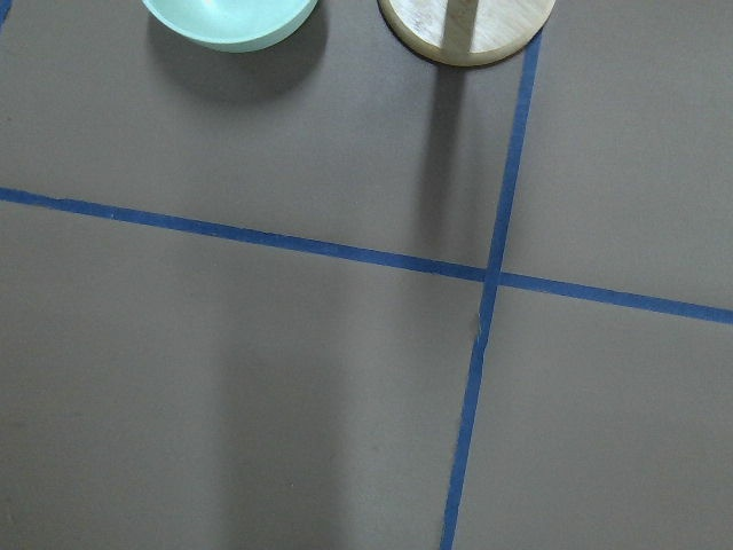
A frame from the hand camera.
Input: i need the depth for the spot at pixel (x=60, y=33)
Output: 15.8 inches
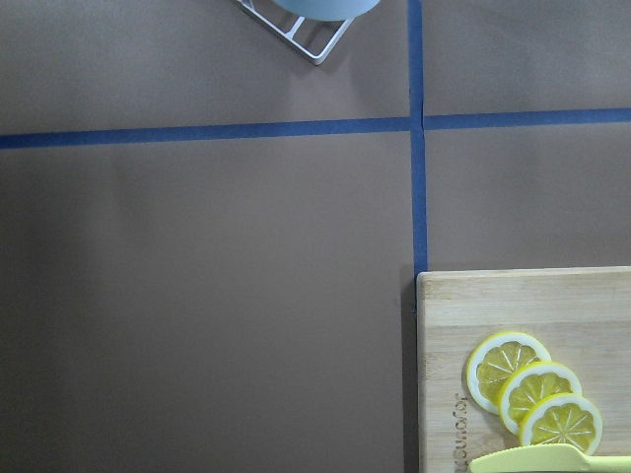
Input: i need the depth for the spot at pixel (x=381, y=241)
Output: 12.8 inches
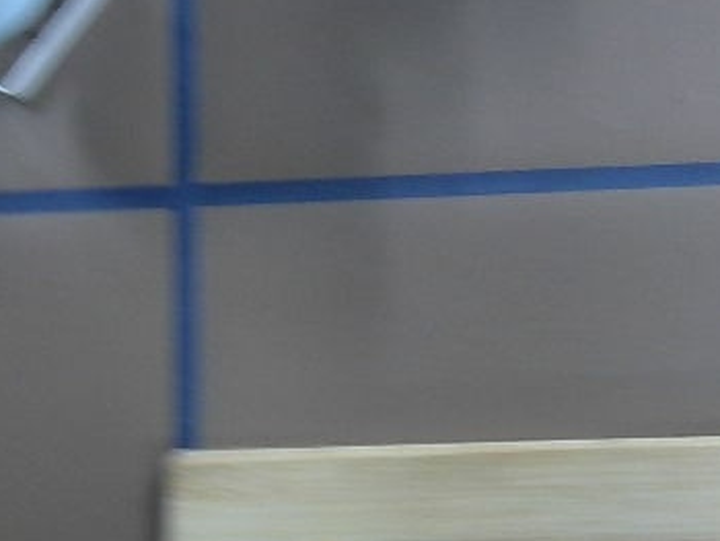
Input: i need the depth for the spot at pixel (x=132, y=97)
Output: 15.8 inches
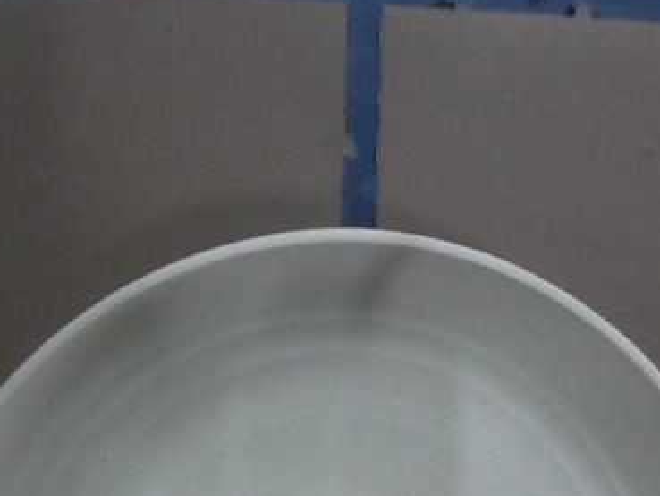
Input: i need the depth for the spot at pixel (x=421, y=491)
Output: 8.2 inches
